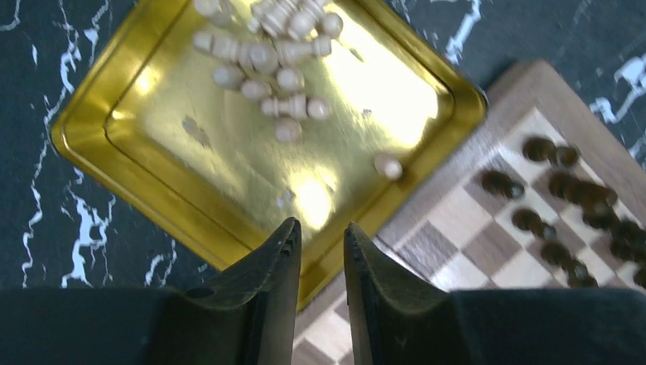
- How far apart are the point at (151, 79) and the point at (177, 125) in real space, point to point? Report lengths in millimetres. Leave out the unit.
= 31
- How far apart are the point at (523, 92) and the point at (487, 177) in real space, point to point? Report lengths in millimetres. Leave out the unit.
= 53
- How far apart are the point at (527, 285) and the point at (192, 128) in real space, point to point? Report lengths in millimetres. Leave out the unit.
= 245
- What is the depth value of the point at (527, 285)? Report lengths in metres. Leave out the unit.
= 0.236
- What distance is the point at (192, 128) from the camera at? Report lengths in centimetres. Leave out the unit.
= 23.3
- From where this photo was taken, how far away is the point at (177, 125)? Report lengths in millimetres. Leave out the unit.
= 232
